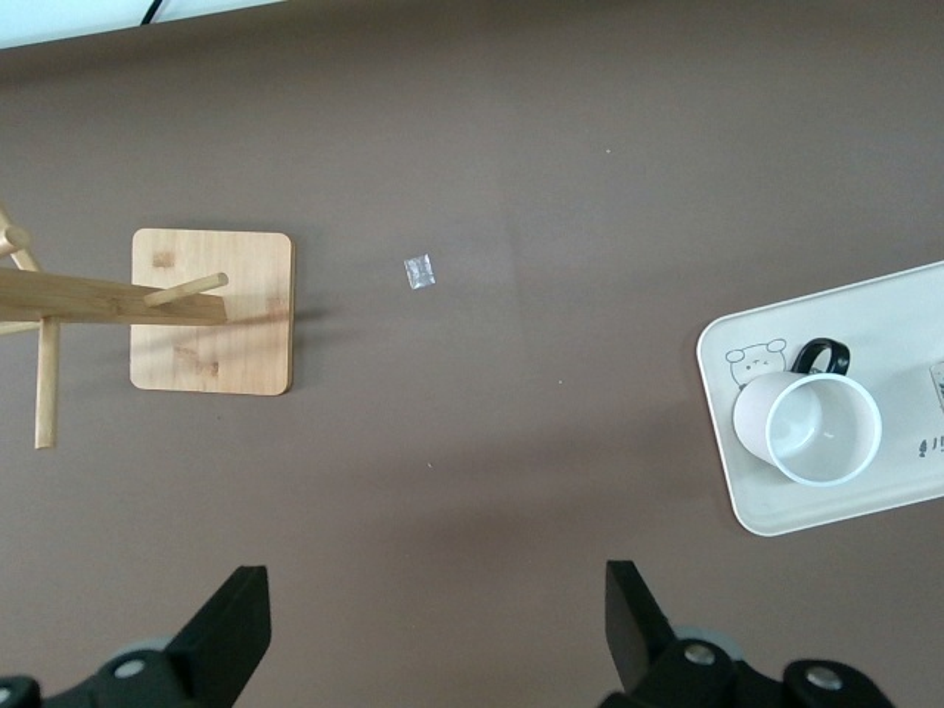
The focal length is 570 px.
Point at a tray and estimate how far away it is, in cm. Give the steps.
Pixel: (736, 486)
Endpoints: (815, 293), (867, 513)
Span in the image = √((867 − 815)² + (513 − 293)²) = 226 px
True span ≈ 22.2 cm
Distance from the camera = focal length × true span / span in the image = 570 × 22.2 / 226 = 56.0 cm
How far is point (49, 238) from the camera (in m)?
0.575
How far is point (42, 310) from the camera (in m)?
0.336
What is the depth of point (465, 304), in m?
0.562
